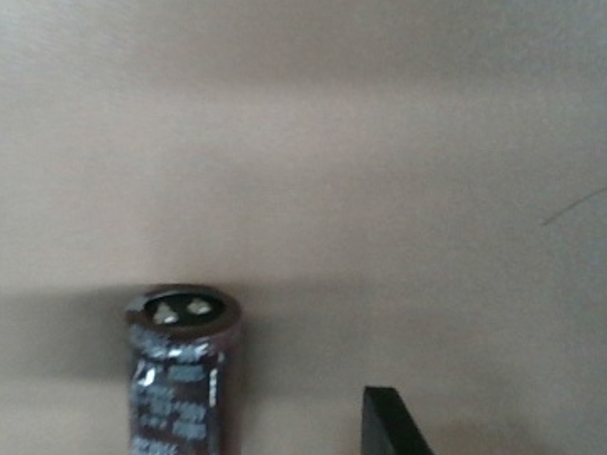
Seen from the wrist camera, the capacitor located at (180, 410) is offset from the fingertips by 0.1 inches to the right.
